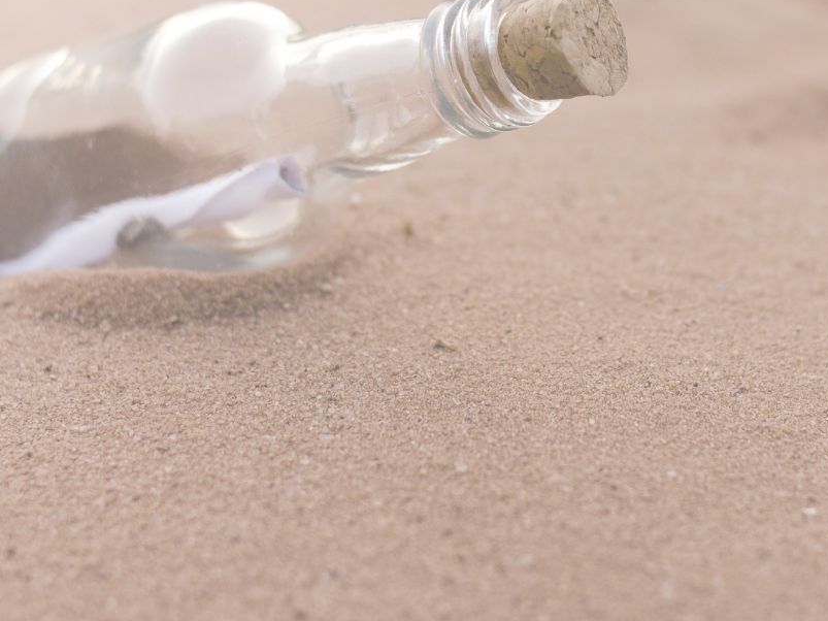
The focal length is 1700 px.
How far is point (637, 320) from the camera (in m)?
0.348
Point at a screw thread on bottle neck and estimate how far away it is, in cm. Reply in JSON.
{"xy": [476, 66], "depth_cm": 30.2}
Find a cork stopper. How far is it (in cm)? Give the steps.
Pixel: (564, 44)
Edge pixels: (498, 43), (626, 45)
Apparent span = sqrt((626 - 498)^2 + (45 - 43)^2) = 128 px
Real span: about 2.2 cm
Depth = focal length * real span / apparent span = 1700 * 2.2 / 128 = 29.2 cm
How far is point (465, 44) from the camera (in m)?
0.302
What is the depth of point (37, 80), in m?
0.363
